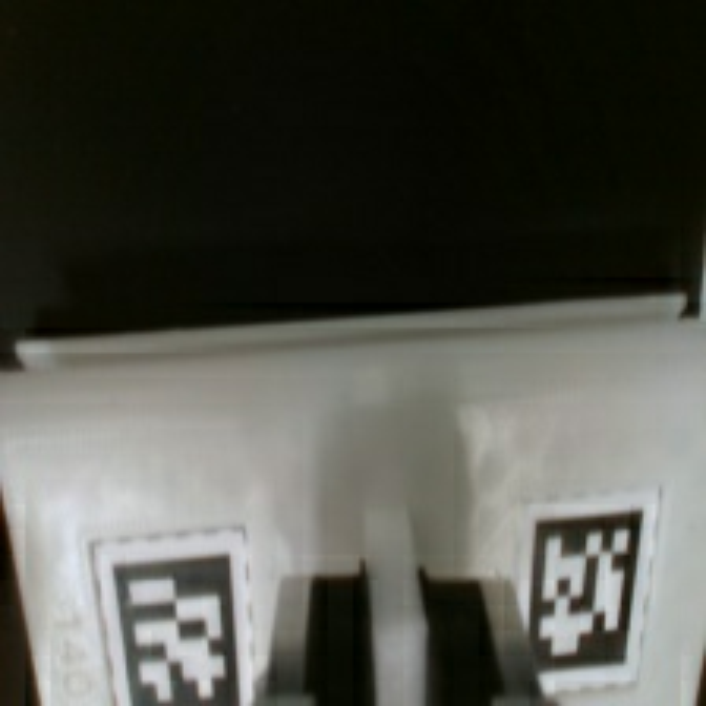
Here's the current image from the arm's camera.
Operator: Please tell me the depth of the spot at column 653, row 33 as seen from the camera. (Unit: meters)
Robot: 0.091 m.
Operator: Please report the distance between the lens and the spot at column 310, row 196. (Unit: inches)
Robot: 3.7 in.
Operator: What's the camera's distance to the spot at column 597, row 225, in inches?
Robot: 3.9 in.
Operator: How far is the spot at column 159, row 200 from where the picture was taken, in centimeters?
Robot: 9.1 cm.
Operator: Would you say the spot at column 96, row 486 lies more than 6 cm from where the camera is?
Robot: Yes.
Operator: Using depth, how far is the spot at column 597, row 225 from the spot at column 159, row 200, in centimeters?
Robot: 8.4 cm.
